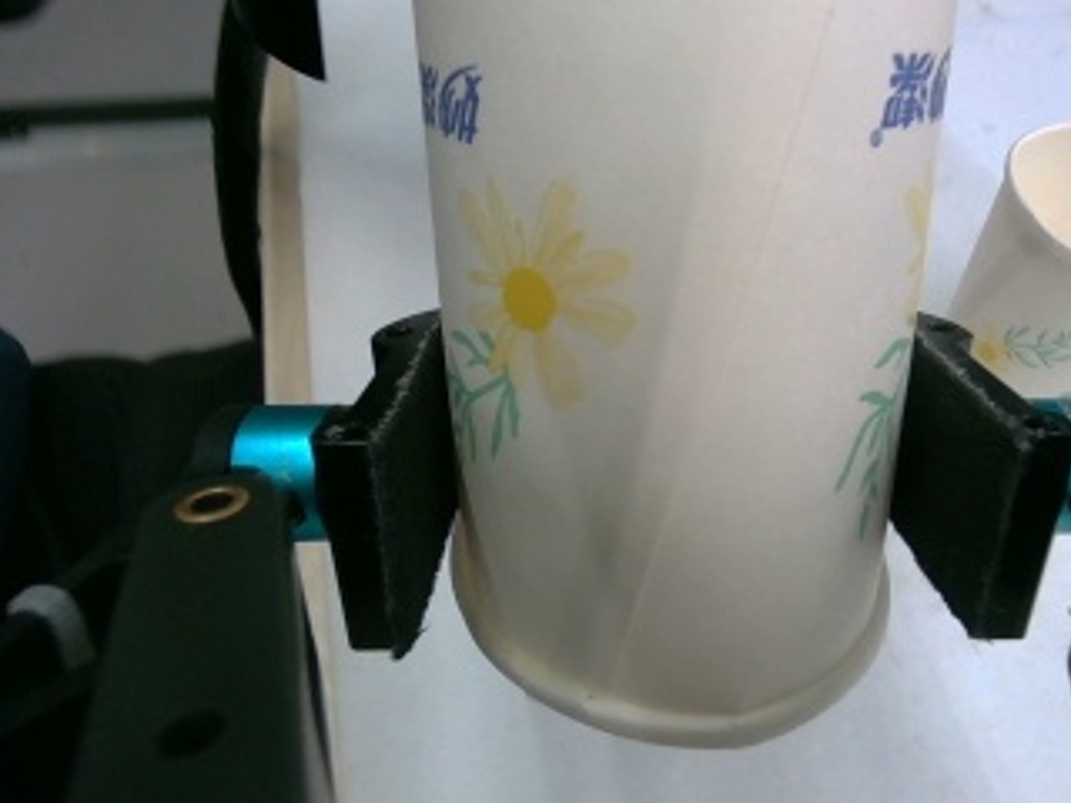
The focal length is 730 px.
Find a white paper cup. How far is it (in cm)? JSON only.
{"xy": [667, 336], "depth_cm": 7.3}
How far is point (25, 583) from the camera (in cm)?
26.1
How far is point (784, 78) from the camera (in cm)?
6.5
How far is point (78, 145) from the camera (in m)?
1.38
